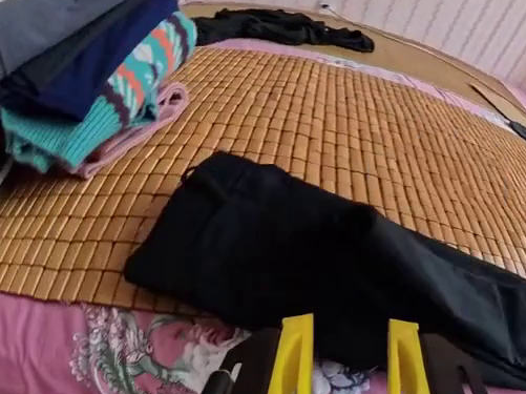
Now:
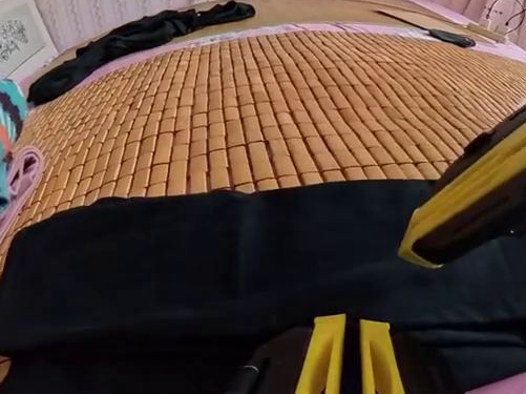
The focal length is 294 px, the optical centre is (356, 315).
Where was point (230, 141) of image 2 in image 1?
[353, 165]
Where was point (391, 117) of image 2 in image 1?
[465, 192]
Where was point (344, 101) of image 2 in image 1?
[435, 167]
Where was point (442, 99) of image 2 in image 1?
[504, 190]
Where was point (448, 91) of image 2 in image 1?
[510, 185]
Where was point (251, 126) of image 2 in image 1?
[368, 160]
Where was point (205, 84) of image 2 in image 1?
[333, 106]
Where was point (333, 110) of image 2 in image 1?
[426, 172]
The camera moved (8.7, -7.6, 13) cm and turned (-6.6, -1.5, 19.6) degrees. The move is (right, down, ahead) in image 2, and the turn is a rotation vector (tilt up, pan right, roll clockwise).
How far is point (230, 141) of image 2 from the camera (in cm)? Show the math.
Same point in image 1: (353, 165)
Lens distortion: too large to triangulate
Depth by eye ≈ 37.2 cm
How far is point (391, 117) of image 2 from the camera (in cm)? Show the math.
Same point in image 1: (465, 192)
Lens distortion: too large to triangulate
Depth by eye ≈ 46.1 cm
